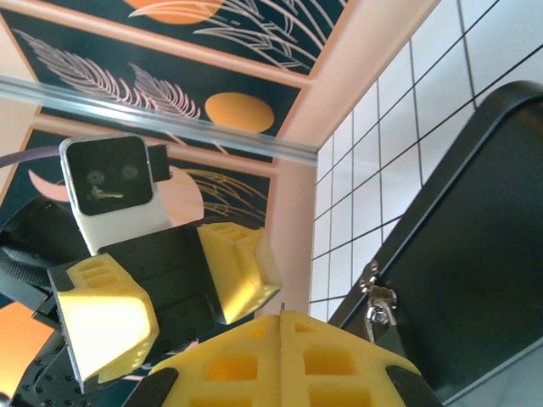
camera depth of the padlock near (376, 298): 18 cm
the surface at (279, 359) depth: 7 cm
nearer the camera, the surface at (229, 287) or the surface at (459, 236): The surface at (459, 236)
